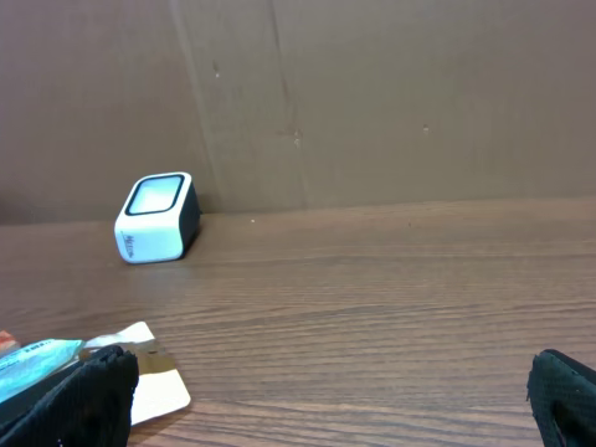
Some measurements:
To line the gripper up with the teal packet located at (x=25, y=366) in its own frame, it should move 25.1 cm to the left and 16.5 cm down.
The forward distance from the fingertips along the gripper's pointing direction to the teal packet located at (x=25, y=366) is 16.6 cm.
